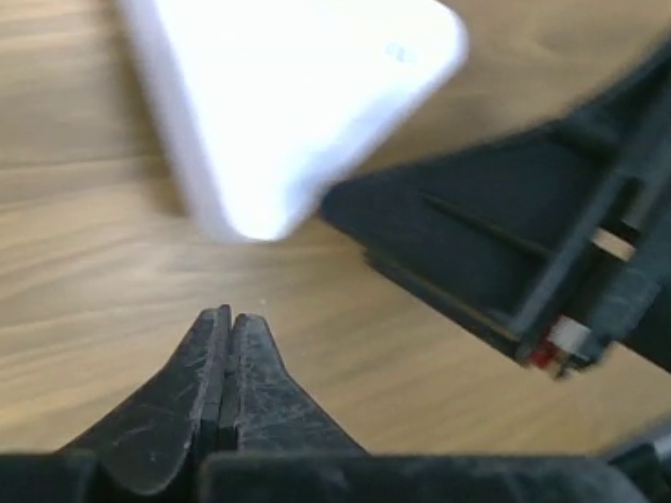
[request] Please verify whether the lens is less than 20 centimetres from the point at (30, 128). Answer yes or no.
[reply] no
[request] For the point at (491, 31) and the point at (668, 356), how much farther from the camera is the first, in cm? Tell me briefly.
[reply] Around 11.3 centimetres deeper.
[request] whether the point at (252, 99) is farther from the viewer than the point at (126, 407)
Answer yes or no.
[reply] yes
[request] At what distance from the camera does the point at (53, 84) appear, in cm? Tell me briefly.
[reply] The point at (53, 84) sits about 24.3 centimetres away.
